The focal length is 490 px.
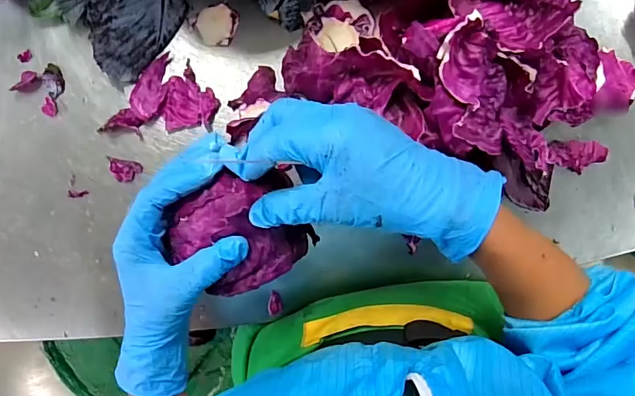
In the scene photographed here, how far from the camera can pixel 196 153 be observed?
13.35 inches

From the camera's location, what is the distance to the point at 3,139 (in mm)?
423

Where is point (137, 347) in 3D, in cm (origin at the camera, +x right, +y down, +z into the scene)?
(-13.1, 11.1, 33.0)

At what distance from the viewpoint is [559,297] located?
0.30m

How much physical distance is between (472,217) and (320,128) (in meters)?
0.10

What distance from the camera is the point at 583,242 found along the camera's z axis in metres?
0.46

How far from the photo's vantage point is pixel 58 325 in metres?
0.45

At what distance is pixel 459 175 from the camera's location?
28.5 centimetres

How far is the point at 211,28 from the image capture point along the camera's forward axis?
0.42 meters

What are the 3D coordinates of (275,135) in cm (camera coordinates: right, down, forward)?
(-2.4, -3.7, 28.7)

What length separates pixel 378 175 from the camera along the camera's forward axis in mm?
265

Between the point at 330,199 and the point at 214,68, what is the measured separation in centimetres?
21.1

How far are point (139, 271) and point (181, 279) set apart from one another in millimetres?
30

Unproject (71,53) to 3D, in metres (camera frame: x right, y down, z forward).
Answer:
(-0.239, -0.145, 0.420)

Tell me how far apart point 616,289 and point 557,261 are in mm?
54

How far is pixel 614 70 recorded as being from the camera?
0.43 metres
